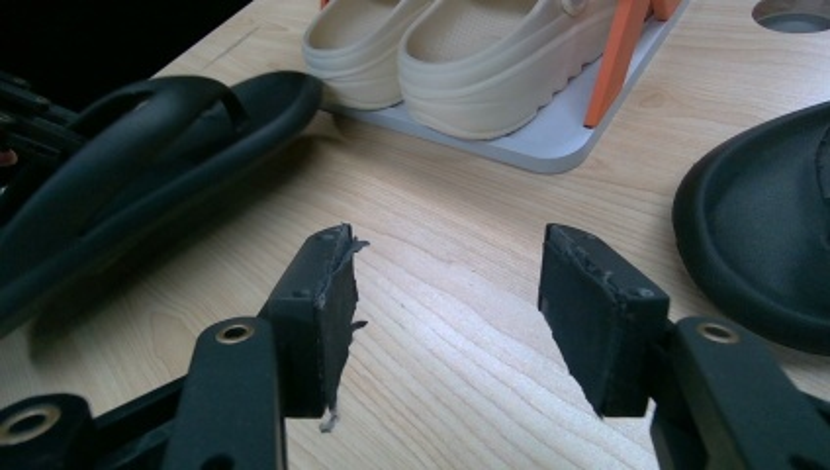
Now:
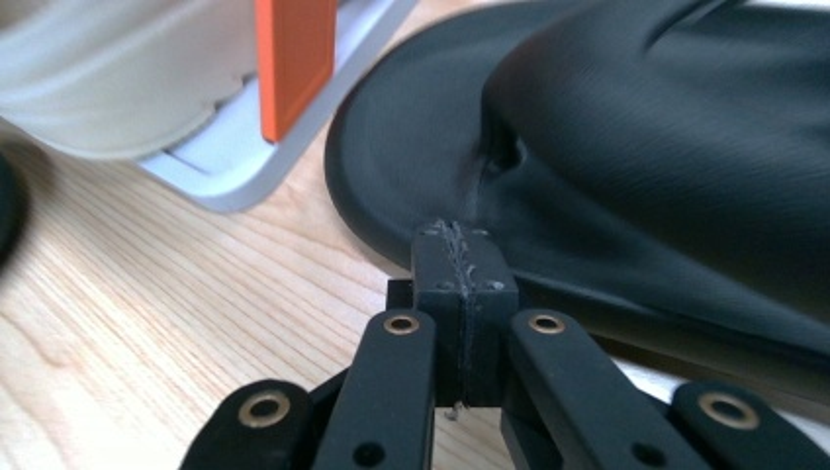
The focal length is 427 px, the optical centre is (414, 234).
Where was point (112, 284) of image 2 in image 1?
[475, 217]
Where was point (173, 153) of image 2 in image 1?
[511, 136]
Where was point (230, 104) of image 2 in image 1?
[546, 108]
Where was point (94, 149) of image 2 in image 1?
[471, 130]
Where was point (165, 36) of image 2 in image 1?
[538, 60]
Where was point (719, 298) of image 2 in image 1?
out of view
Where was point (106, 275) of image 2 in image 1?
[468, 212]
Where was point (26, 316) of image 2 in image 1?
[414, 236]
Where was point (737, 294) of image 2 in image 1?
out of view
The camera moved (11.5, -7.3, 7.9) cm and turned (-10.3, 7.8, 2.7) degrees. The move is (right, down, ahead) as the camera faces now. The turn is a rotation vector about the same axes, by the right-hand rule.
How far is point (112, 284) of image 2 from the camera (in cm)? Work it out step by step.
Same point in image 1: (475, 217)
Lens distortion: small
Corrected for the turn = (475, 217) rotated by (10.3, -7.8, -2.7) degrees = (414, 138)
Disparity in x = 414 − 112 = 302 px
Pixels from centre = 414 − 414 = 0 px
Depth = (focal length × move right − pixels from centre × move ahead) ÷ disparity = (427 × 11.5 − 0 × 7.9) ÷ 302 = (4910.5 − 0) ÷ 302 = 4910.5 ÷ 302 = 16.3 cm
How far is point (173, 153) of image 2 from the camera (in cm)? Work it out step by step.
Same point in image 1: (511, 136)
Lens distortion: small
Corrected for the turn = (511, 136) rotated by (10.3, -7.8, -2.7) degrees = (448, 50)
Disparity in x = 448 − 173 = 275 px
Pixels from centre = 448 − 414 = 34 px
Depth = (focal length × move right − pixels from centre × move ahead) ÷ disparity = (427 × 11.5 − 34 × 7.9) ÷ 275 = (4910.5 − 268.6) ÷ 275 = 4641.9 ÷ 275 = 16.9 cm
